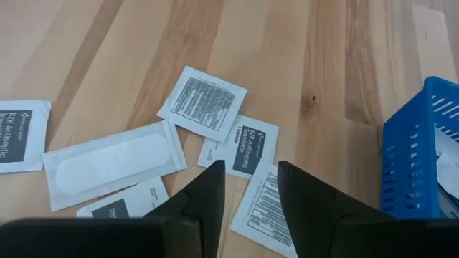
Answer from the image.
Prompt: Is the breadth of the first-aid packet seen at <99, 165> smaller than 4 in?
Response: Yes.

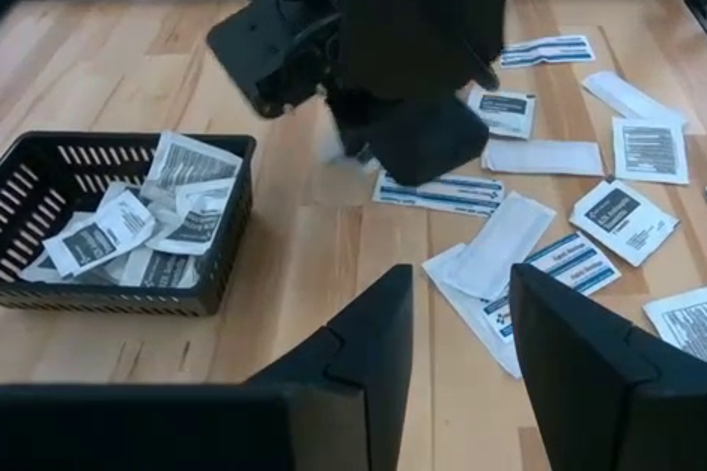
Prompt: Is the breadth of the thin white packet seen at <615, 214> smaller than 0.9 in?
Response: No.

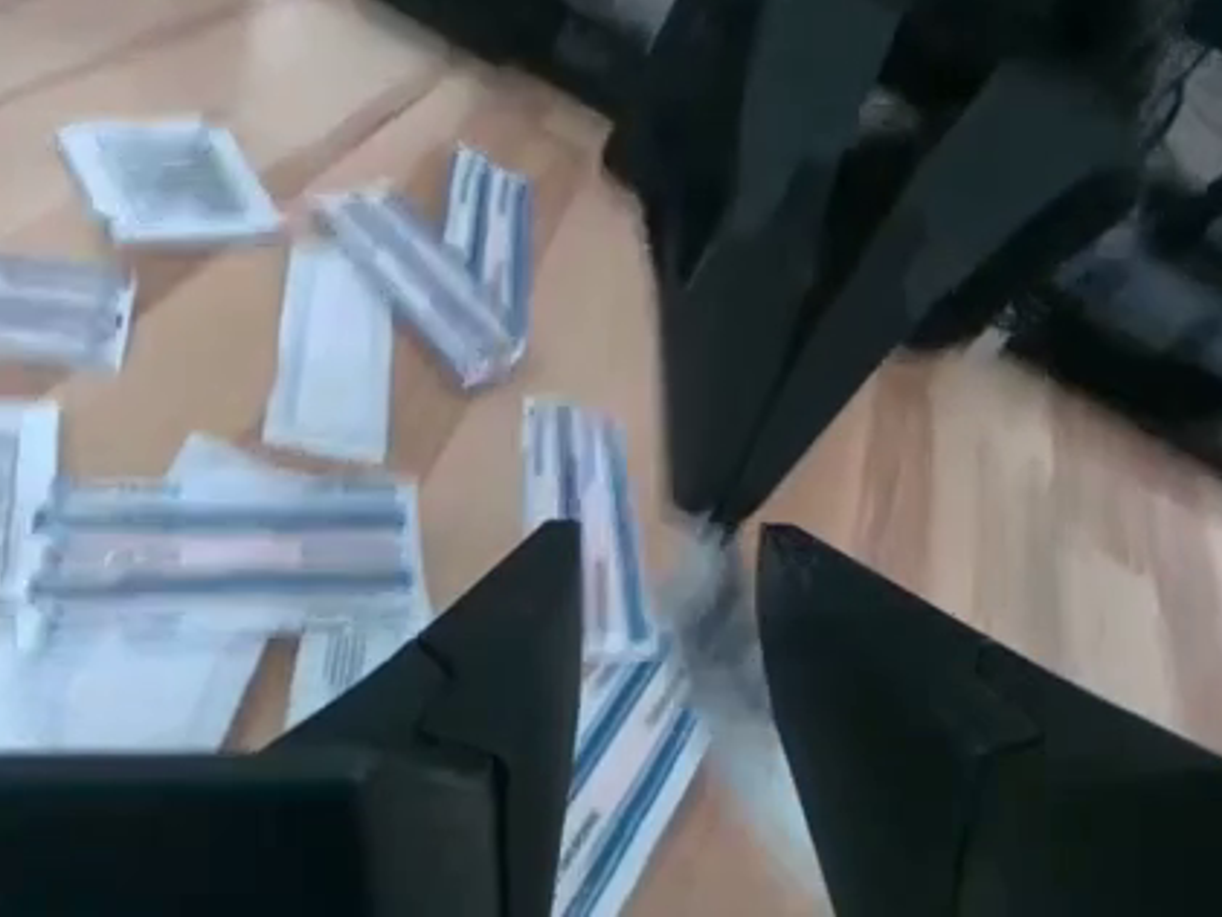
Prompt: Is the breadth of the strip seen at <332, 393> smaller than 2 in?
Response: Yes.

